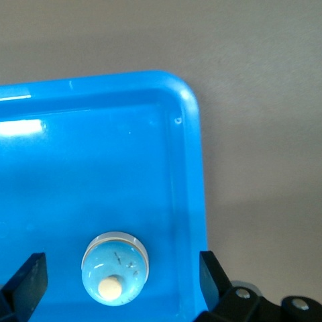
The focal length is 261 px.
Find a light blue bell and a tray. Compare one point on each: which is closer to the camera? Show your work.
Light blue bell: at (114, 268), depth ≈ 21.9 cm
Tray: at (57, 174), depth ≈ 24.5 cm
Comparison: 21.9 < 24.5
Closer: light blue bell
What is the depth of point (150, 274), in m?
0.257
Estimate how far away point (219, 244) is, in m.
0.254
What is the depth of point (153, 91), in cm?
21.0
